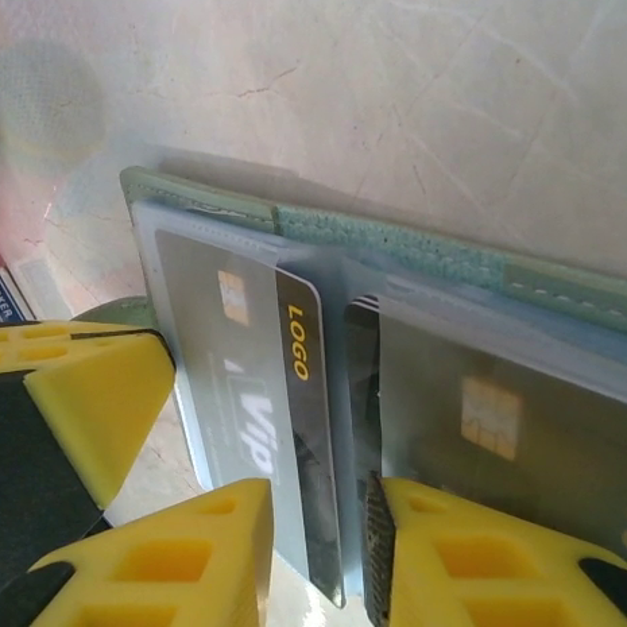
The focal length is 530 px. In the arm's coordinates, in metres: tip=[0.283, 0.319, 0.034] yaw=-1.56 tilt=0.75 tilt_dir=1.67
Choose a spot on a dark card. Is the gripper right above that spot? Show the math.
Dark card: pixel (295, 371)
Where the gripper would land: (363, 467)
Error right in the picture ≈ -0.017 m
Error up in the picture ≈ 0.015 m
Picture right, in the arm's axes = (cos(yaw), sin(yaw)) = (cos(-1.56), sin(-1.56)) = (0.011, -1.000)
Picture up, in the arm's axes = (-sin(yaw), cos(yaw)) = (1.000, 0.011)
Move = error right × picture right + error up × picture up = -0.017 × (0.011, -1.000) + 0.015 × (1.000, 0.011) = (0.015, 0.017) m
Goal = tip + move = (0.283, 0.319) + (0.015, 0.017) = (0.298, 0.336) m
Length of the move = √(0.015² + 0.017²) = 0.023 m
Lined up (within 0.02 m)? 0.023 ≥ 0.02, so no
